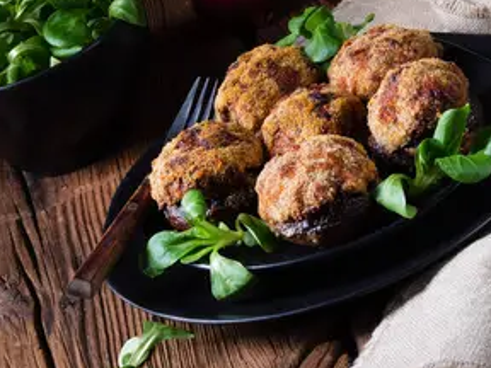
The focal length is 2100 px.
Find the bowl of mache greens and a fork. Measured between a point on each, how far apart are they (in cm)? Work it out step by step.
Bowl of mache greens: at (36, 63), depth ≈ 116.5 cm
Fork: at (138, 198), depth ≈ 107.3 cm
Gap across the image ≈ 9.3 cm
Depth gap = 116.5 − 107.3 = 9.2 cm
Straight-line distance = √(gap across the image² + depth gap²) = √(9.3² + 9.2²) = 13.1 cm
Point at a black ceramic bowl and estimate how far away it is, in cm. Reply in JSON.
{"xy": [50, 108], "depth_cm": 116.7}
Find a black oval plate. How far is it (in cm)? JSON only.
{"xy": [404, 246], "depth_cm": 102.6}
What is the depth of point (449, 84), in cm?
104.6
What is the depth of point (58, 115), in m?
1.172
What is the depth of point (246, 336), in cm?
103.7
